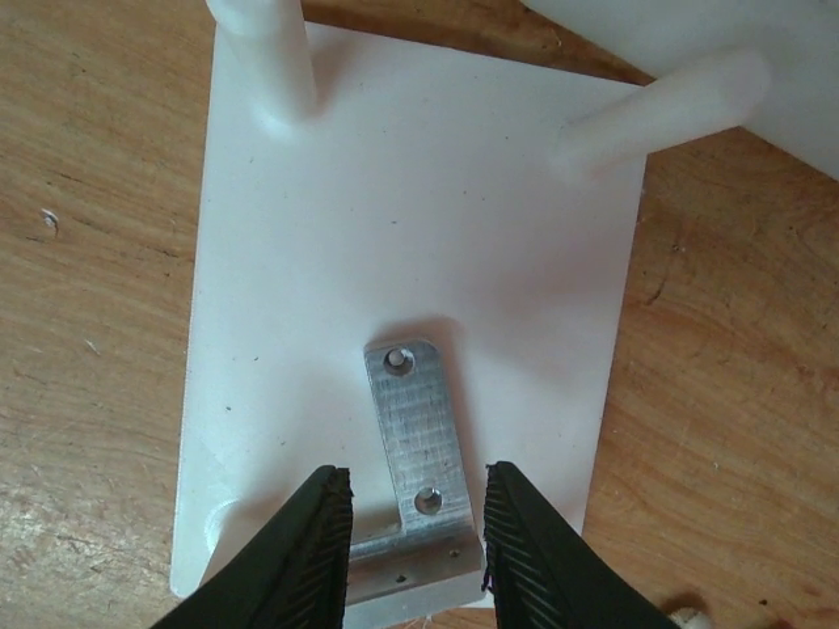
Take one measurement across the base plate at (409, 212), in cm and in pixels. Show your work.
Actual size: about 11.9 cm
Edges: (193, 305), (612, 343)
Apparent size = sqrt((612 - 193)^2 + (343 - 305)^2) = 421 px
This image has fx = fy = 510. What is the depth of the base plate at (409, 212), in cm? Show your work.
Distance from the camera = focal length * actual size / apparent size = 510 * 11.9 / 421 = 14.4 cm
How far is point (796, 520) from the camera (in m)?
0.186
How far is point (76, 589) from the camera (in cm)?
15.4
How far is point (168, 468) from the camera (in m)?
0.153
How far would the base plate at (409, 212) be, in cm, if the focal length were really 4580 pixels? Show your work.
Distance from the camera = focal length * actual size / apparent size = 4580 * 11.9 / 421 = 129.5 cm
